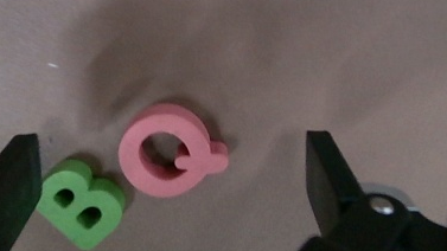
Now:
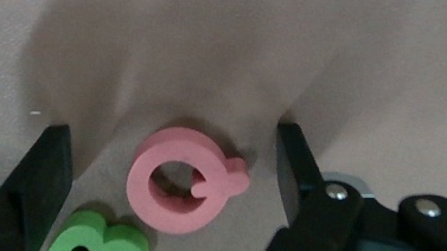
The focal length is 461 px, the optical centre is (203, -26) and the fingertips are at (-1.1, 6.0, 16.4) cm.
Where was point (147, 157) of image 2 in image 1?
[142, 126]
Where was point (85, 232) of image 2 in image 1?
[73, 178]
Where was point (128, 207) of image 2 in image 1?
[116, 165]
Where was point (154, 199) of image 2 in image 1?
[141, 163]
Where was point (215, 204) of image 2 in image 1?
[193, 177]
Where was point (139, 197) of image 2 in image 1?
[128, 159]
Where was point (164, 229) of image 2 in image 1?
[143, 189]
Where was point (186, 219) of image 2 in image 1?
[165, 185]
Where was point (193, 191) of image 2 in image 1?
[177, 162]
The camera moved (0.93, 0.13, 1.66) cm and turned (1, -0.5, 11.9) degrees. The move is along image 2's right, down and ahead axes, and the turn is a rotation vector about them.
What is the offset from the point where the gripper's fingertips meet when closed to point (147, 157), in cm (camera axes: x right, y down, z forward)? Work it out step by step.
Same point in image 1: (142, 126)
Lens distortion: small
With the camera's turn undone = (142, 126) rotated by (-1, 0.5, -11.9) degrees = (179, 144)
Parallax in x = 179 − 147 = 32 px
Pixels from centre = 179 − 203 = -24 px
Depth = (focal length × move right − pixels from centre × move ahead) ÷ parallax = (461 × 0.93 − (-24) × 1.66) ÷ 32 = (428.73 − (-39.84)) ÷ 32 = 468.57 ÷ 32 = 14.6 cm
Right of the camera = (x − centre x) × depth ÷ focal length = (147 − 203) × 14.6 ÷ 461 = -1.8 cm
Down from the camera = (y − centre y) × depth ÷ focal length = (157 − (-26)) × 14.6 ÷ 461 = 5.8 cm
Offset = (right, down, depth) − fingertips = (-1.8, 5.8, 14.6) − (-1.1, 6.0, 16.4) = (-0.7, -0.2, -1.8) cm
Between the fingers? yes
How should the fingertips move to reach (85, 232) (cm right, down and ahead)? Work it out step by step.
Same point in image 1: (73, 178)
Lens distortion: small
With the camera's turn undone = (73, 178) rotated by (-1, 0.5, -11.9) degrees = (122, 209)
Parallax in x = 122 − 85 = 37 px
Pixels from centre = 122 − 203 = -81 px
Depth = (focal length × move right − pixels from centre × move ahead) ÷ parallax = (461 × 0.93 − (-81) × 1.66) ÷ 37 = (428.73 − (-134.46)) ÷ 37 = 563.19 ÷ 37 = 15.2 cm
Right of the camera = (x − centre x) × depth ÷ focal length = (85 − 203) × 15.2 ÷ 461 = -3.9 cm
Down from the camera = (y − centre y) × depth ÷ focal length = (232 − (-26)) × 15.2 ÷ 461 = 8.5 cm
Offset = (right, down, depth) − fingertips = (-3.9, 8.5, 15.2) − (-1.1, 6.0, 16.4) = (-2.8, 2.5, -1.2) cm
Between the fingers? no
